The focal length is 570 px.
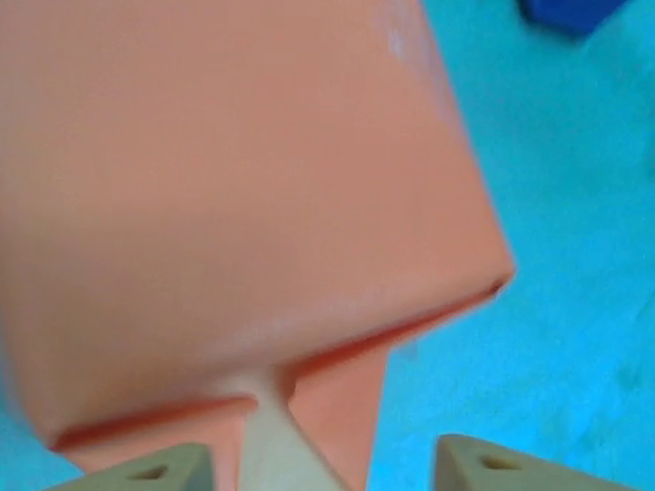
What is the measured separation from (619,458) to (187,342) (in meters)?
0.271

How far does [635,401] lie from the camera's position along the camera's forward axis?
318mm

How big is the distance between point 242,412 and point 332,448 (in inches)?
1.60

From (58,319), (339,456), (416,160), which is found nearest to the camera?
(58,319)

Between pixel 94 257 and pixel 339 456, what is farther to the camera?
pixel 339 456

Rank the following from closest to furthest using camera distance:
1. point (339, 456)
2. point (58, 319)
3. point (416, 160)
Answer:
point (58, 319)
point (416, 160)
point (339, 456)

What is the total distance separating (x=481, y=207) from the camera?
0.595ft

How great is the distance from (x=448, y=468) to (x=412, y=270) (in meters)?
0.081

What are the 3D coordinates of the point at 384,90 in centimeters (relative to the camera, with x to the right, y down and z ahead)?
(1.7, -4.7, 17.1)

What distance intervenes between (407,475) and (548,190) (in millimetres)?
186

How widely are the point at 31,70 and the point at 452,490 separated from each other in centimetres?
11.8

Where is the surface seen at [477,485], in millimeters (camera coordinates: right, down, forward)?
(20, 31, 73)

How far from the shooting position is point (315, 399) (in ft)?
0.691

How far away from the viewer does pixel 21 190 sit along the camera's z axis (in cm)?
11.6

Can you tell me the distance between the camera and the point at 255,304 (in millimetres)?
133

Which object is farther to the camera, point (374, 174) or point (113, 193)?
point (374, 174)

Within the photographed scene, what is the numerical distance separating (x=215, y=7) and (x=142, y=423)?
0.106m

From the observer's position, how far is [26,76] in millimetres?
121

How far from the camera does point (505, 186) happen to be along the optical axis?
309 millimetres

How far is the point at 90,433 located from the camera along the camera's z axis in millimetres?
116

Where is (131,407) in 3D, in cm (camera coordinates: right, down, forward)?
(-4.1, 3.4, 11.7)

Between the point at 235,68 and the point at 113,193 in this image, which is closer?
the point at 113,193

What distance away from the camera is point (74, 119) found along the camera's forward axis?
12.3 centimetres
